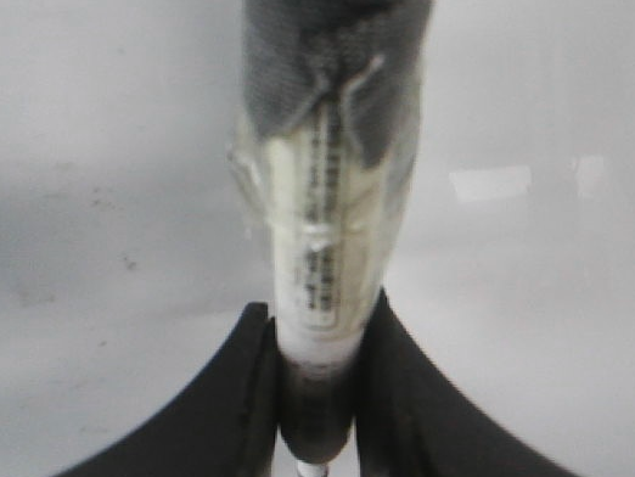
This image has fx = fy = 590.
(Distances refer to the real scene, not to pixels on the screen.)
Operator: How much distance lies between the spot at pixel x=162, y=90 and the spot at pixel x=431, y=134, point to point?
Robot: About 55 mm
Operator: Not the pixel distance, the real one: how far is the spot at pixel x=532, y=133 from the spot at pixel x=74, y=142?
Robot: About 94 mm
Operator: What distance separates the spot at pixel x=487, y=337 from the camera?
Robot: About 172 mm
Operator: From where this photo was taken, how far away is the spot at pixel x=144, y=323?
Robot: About 154 mm
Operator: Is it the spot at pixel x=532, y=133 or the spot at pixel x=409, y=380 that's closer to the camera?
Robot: The spot at pixel x=409, y=380
